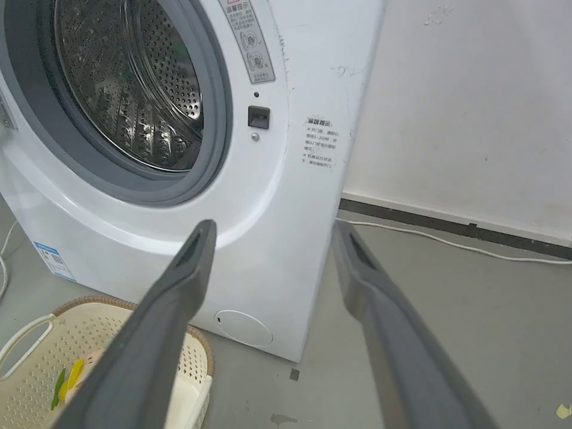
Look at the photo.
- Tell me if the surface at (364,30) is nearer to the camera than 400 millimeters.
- Yes.
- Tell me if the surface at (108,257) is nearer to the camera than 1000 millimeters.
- Yes.
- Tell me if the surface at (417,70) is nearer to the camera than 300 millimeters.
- No.
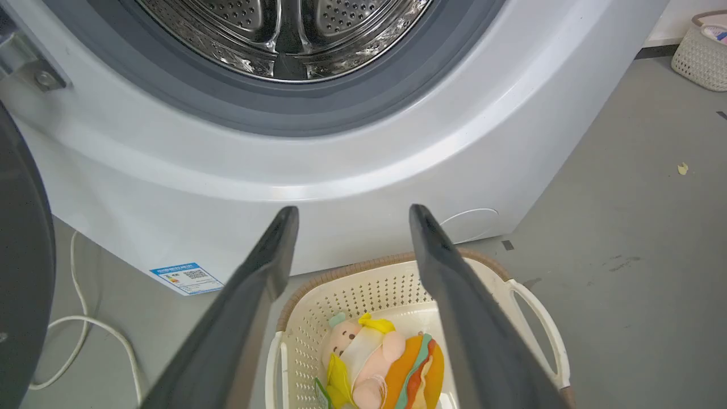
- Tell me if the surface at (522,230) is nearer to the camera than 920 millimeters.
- Yes.
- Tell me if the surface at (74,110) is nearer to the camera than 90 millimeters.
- No.
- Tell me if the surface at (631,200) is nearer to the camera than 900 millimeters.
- Yes.
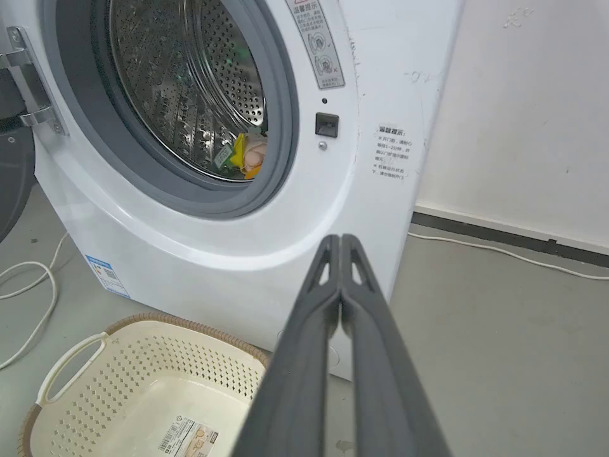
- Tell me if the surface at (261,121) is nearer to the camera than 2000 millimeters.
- Yes.
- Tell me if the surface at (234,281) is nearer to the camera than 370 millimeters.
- No.
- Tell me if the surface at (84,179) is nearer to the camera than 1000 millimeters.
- Yes.
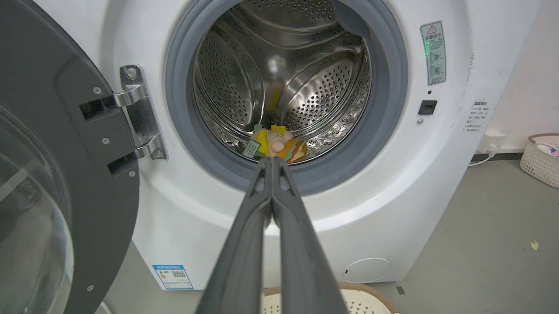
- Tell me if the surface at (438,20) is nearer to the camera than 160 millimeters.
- No.
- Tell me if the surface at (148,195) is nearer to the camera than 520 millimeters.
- Yes.
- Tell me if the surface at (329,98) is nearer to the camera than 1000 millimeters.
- Yes.
